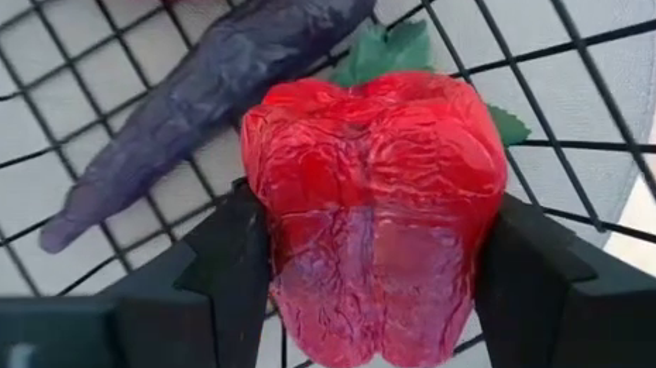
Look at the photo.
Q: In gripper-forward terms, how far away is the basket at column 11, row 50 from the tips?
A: That'd be 10.4 cm.
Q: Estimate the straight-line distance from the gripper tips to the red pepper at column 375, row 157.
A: It measures 2.9 cm.
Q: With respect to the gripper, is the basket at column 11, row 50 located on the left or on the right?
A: For the basket at column 11, row 50, it's left.
